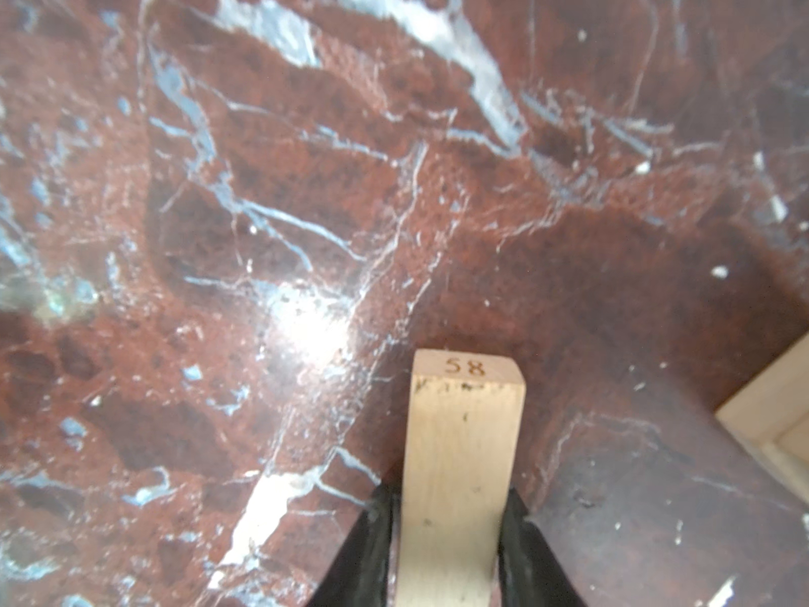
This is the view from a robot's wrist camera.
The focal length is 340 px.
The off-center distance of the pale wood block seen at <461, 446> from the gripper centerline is 0.006 m right.
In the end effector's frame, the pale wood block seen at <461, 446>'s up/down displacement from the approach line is 0.027 m up.
